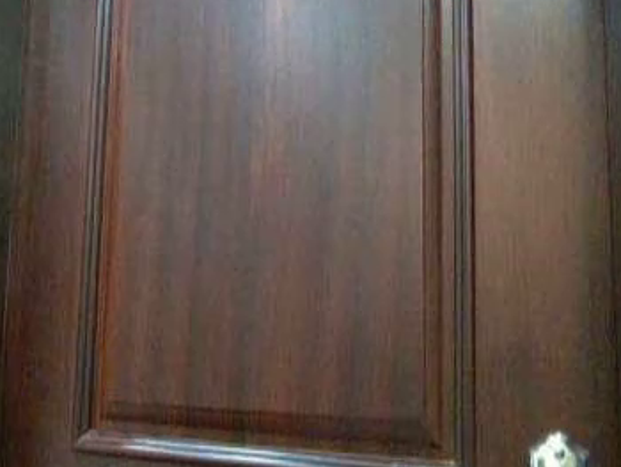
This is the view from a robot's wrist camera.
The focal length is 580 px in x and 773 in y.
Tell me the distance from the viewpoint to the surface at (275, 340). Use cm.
Approximately 61.7 cm.

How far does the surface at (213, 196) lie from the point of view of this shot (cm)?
Approximately 66.2 cm.

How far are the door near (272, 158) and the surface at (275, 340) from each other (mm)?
Approximately 152 mm.

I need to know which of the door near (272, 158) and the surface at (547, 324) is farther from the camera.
The door near (272, 158).

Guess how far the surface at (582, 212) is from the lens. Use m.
Approximately 0.569 m.

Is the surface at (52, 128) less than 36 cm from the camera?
No.

